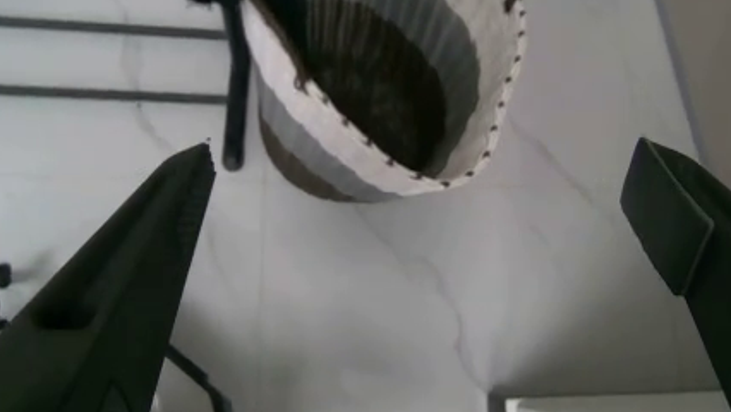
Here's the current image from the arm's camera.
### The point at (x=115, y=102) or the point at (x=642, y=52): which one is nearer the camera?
the point at (x=115, y=102)

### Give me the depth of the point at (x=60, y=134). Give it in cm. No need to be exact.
103 centimetres

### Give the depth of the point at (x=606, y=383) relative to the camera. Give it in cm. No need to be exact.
107 centimetres

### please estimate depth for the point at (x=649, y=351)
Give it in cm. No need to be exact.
109 centimetres

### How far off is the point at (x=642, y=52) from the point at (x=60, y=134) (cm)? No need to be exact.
126 centimetres

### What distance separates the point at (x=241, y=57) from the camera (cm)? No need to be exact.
108 centimetres

